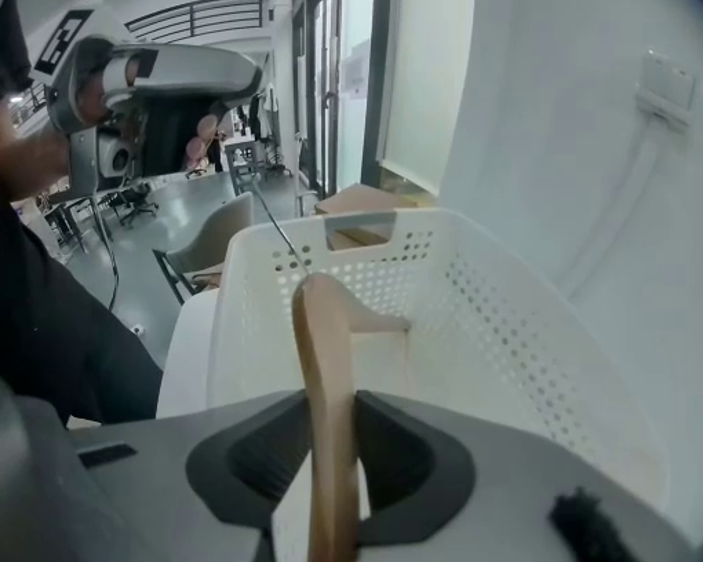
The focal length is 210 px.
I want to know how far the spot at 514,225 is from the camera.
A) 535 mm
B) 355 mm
B)
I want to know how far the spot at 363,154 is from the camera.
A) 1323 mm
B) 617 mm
A)
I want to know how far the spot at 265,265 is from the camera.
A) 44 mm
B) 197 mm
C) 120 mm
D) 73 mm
B)
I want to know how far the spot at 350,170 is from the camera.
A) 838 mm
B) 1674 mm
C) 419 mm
B)
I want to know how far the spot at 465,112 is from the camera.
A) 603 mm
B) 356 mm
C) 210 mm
B)
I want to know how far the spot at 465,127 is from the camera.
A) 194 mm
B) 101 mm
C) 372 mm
C)
